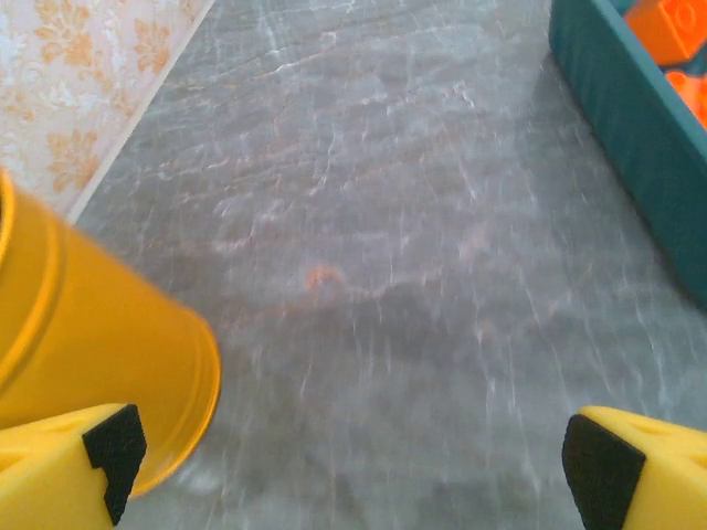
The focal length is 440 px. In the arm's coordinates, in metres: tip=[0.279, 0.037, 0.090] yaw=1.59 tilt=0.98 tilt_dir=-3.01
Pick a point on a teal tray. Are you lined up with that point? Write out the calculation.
Teal tray: pixel (652, 137)
Spot straight below the gripper: (395, 464)
Gap right in the image ≈ 0.108 m
Gap up in the image ≈ 0.106 m
Image right, in the arm's axes = (cos(yaw), sin(yaw)) = (cos(1.59), sin(1.59)) = (-0.019, 1.000)
Image up, in the arm's axes = (-sin(yaw), cos(yaw)) = (-1.000, -0.019)
Move = gap right · image right + gap up · image up = 0.108 · (-0.019, 1.000) + 0.106 · (-1.000, -0.019) = (-0.108, 0.106) m
Goal = tip + move = (0.279, 0.037) + (-0.108, 0.106) = (0.171, 0.143) m
Length of the move = √((-0.108)² + 0.106²) = 0.151 m
Lined up (within 0.02 m)? 0.151 ≥ 0.02, so no
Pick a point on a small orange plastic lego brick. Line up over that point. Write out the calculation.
Small orange plastic lego brick: pixel (671, 27)
Spot straight below the gripper: (395, 464)
Gap right in the image ≈ 0.153 m
Gap up in the image ≈ 0.195 m
Image right, in the arm's axes = (cos(yaw), sin(yaw)) = (cos(1.59), sin(1.59)) = (-0.019, 1.000)
Image up, in the arm's axes = (-sin(yaw), cos(yaw)) = (-1.000, -0.019)
Move = gap right · image right + gap up · image up = 0.153 · (-0.019, 1.000) + 0.195 · (-1.000, -0.019) = (-0.198, 0.149) m
Goal = tip + move = (0.279, 0.037) + (-0.198, 0.149) = (0.081, 0.186) m
Length of the move = √((-0.198)² + 0.149²) = 0.248 m
Already lined up (within 0.02 m)? 0.248 ≥ 0.02, so no
